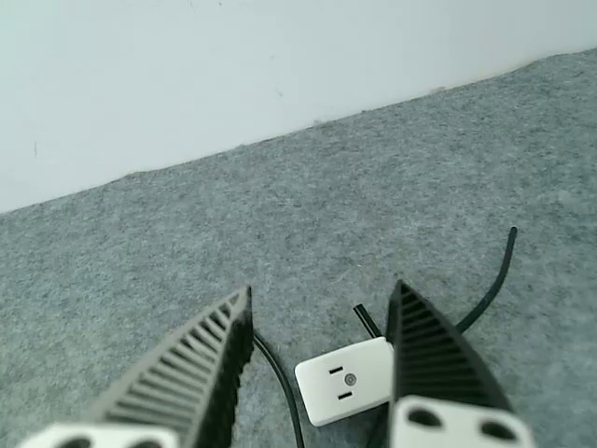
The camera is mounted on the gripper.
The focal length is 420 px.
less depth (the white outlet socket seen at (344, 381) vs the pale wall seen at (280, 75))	the white outlet socket
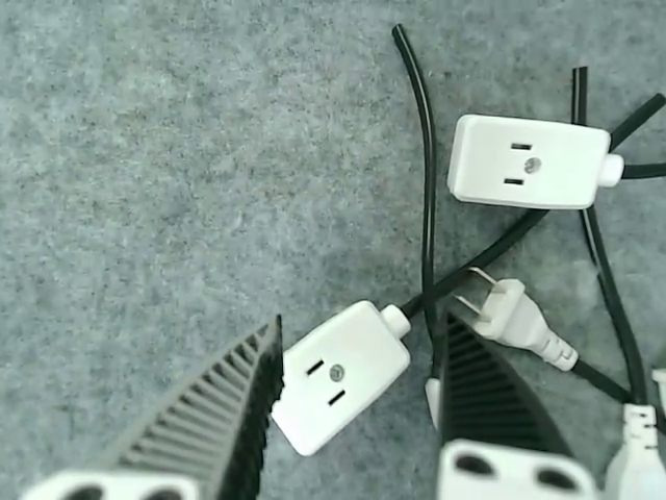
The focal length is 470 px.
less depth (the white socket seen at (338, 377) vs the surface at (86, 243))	the white socket seen at (338, 377)
